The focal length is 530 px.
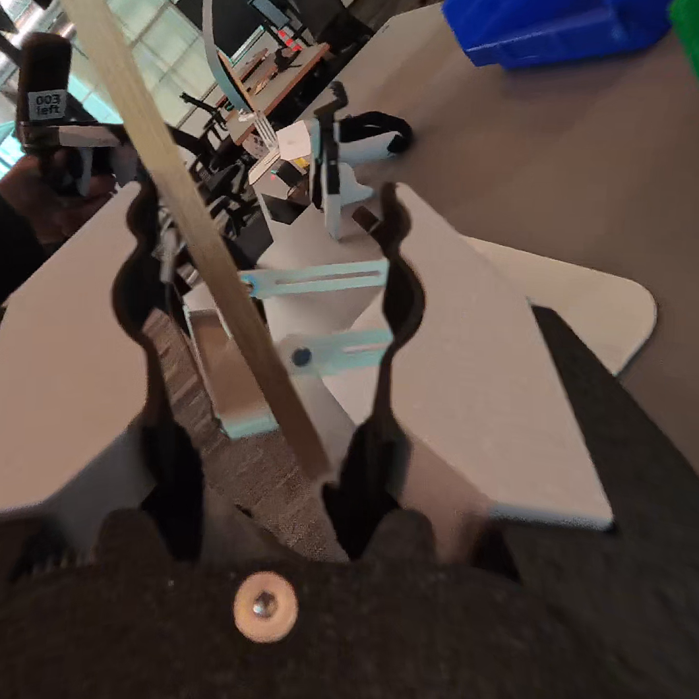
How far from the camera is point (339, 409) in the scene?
1.433ft

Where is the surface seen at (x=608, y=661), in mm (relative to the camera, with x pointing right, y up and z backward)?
(21, -26, -56)

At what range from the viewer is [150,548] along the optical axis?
6.1 centimetres

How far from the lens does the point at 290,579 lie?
5.7 cm

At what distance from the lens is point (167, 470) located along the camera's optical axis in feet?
0.94

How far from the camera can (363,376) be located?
43.5cm

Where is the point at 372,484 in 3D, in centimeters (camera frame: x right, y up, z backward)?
(0.9, -7.8, -35.9)

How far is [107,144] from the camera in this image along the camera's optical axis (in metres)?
0.37

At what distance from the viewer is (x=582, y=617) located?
6.3 centimetres

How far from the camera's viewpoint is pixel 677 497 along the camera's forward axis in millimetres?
74

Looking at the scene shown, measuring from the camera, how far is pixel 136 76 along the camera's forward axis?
0.375ft

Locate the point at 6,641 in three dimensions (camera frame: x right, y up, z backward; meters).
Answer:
(-0.031, -0.025, -0.050)
